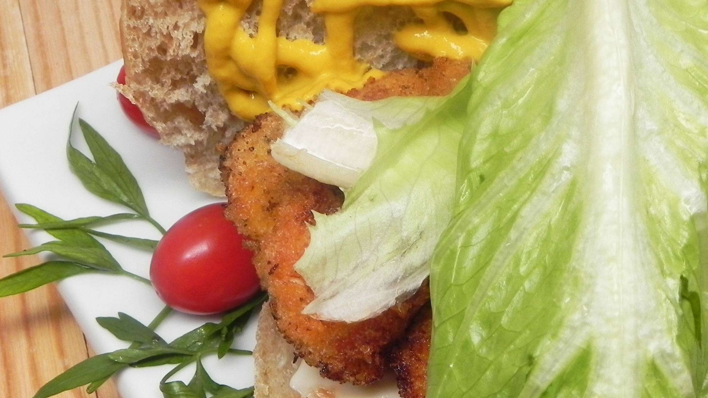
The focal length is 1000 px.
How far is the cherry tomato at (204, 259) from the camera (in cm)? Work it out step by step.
Edges: (183, 217), (235, 308)
True span ≈ 2.6 cm
Apparent span = √((235 - 183)² + (308 - 217)²) = 105 px
Depth = focal length × true span / apparent span = 1000 × 2.6 / 105 = 24.8 cm
